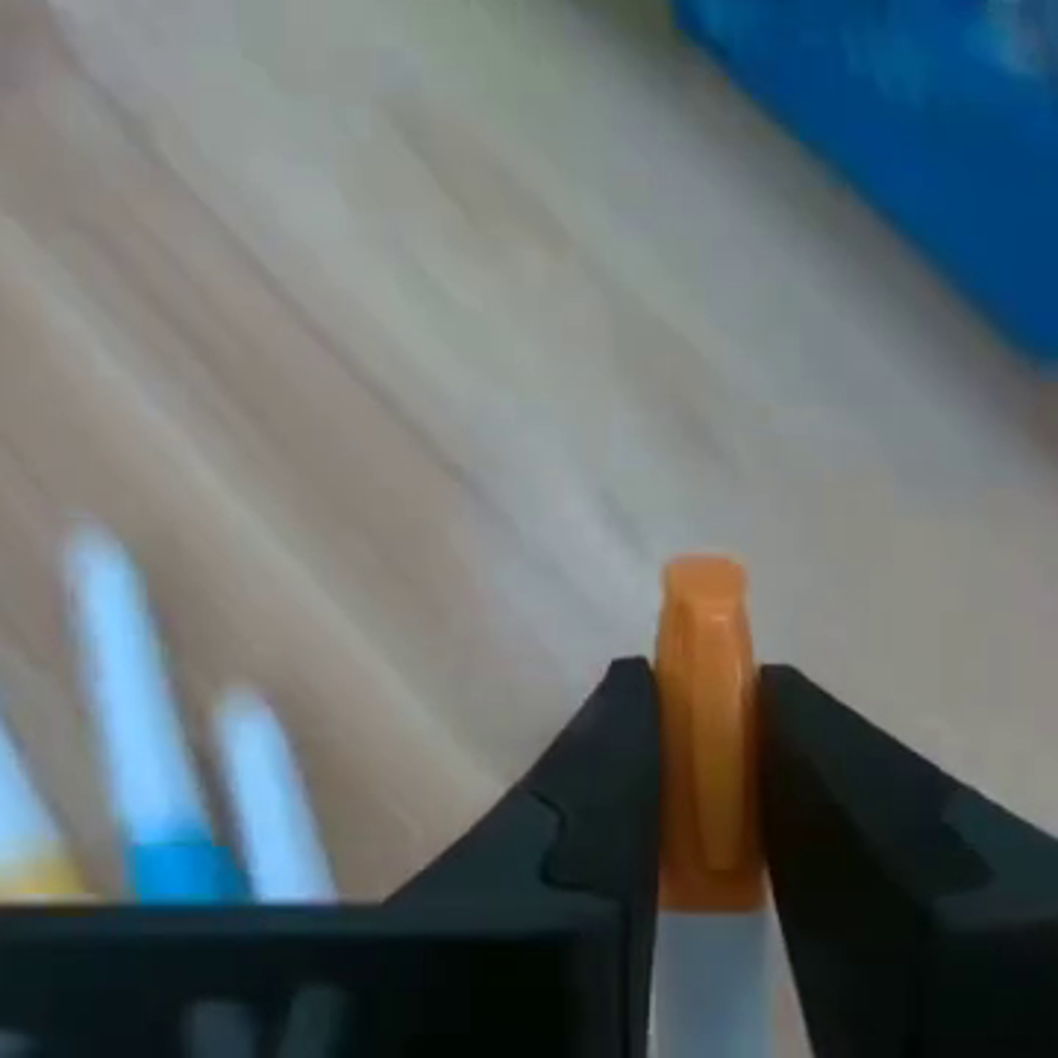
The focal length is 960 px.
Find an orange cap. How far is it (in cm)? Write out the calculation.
Location: (706, 650)
Edge pixels: (708, 556), (712, 909)
Size in the image = √((712 - 708)² + (909 - 556)²) = 353 px
Actual size ≈ 3.7 cm
Distance from the camera = focal length × actual size / size in the image = 960 × 3.7 / 353 = 10.1 cm
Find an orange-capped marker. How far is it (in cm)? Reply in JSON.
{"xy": [712, 880], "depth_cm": 9.3}
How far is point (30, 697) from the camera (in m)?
0.158
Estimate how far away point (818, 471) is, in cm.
19.5
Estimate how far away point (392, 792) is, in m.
0.162
